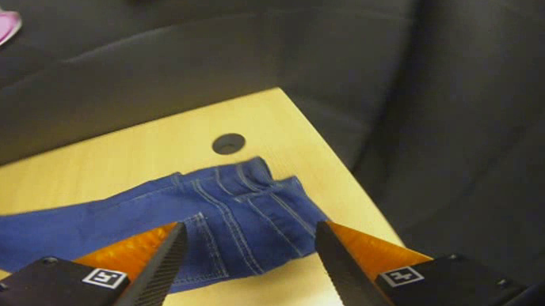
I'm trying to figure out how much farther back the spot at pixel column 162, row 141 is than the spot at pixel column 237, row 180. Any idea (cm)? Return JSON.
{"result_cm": 7.2}
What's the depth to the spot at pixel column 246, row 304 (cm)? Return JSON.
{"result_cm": 22.8}
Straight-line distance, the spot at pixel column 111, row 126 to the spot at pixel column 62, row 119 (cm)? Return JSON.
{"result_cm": 9.7}
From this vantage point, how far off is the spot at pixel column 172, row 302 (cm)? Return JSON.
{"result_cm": 22.4}
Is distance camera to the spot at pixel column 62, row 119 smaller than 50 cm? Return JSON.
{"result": true}
